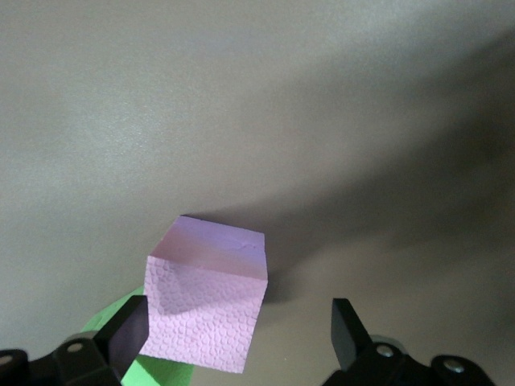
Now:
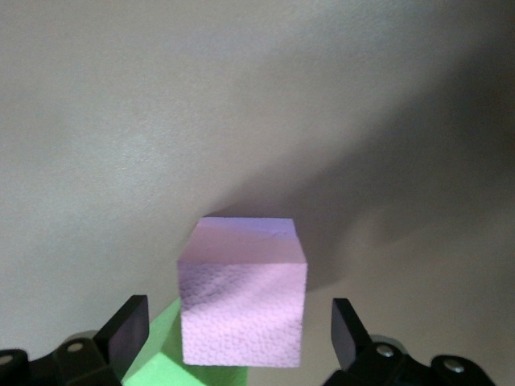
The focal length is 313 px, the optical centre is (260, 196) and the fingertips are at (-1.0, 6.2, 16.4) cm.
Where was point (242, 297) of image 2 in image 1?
[202, 300]
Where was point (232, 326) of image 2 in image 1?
[188, 326]
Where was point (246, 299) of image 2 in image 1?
[206, 303]
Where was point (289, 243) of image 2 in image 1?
[256, 257]
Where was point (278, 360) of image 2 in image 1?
[224, 364]
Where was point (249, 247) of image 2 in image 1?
[219, 254]
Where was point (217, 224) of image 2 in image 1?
[193, 226]
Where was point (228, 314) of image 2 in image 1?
[186, 314]
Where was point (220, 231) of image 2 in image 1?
[194, 233]
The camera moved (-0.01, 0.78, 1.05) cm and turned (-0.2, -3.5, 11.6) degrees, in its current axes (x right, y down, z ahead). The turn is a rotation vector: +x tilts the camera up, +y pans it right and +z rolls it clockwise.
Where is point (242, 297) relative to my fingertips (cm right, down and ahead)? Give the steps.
In image 1: (202, 300)
Lens distortion: small
Without the rotation = (202, 300) rotated by (0.2, 3.5, -11.6) degrees = (243, 306)
Shift in y = 306 - 297 = 9 px, too small to triangulate
Depth by eye ≈ 14.4 cm
Right of the camera = (x - centre x) × depth / focal length = (242 - 260) × 14.4 / 313 = -0.8 cm
Down from the camera = (y - centre y) × depth / focal length = (297 - 196) × 14.4 / 313 = 4.6 cm
Offset = (right, down, depth) - fingertips = (-0.8, 4.6, 14.4) - (-1.0, 6.2, 16.4) = (0.2, -1.6, -2.0) cm
Between the fingers? maybe
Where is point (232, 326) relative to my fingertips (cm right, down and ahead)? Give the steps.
In image 1: (188, 326)
Lens distortion: small
Without the rotation = (188, 326) rotated by (0.2, 3.5, -11.6) degrees = (235, 333)
Shift in y = 333 - 326 = 7 px, too small to triangulate
Depth by eye ≈ 14.9 cm
Right of the camera = (x - centre x) × depth / focal length = (232 - 260) × 14.9 / 313 = -1.3 cm
Down from the camera = (y - centre y) × depth / focal length = (326 - 196) × 14.9 / 313 = 6.2 cm
Offset = (right, down, depth) - fingertips = (-1.3, 6.2, 14.9) - (-1.0, 6.2, 16.4) = (-0.3, 0.0, -1.5) cm
Between the fingers? yes
